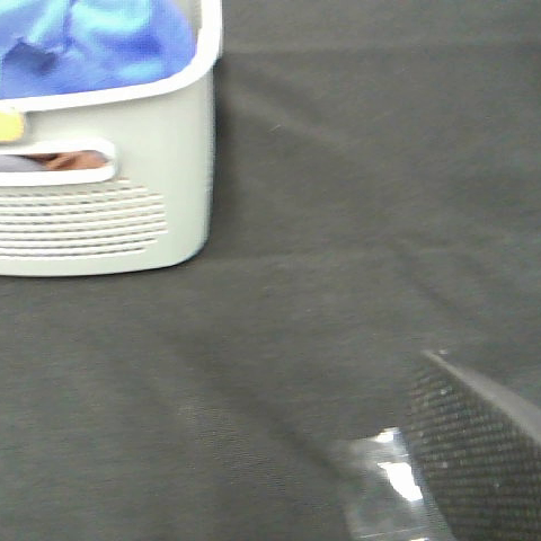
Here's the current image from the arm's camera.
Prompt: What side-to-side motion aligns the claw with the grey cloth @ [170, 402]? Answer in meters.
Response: 0.013 meters to the left

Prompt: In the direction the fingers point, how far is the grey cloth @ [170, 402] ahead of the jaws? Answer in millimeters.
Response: 240 millimeters

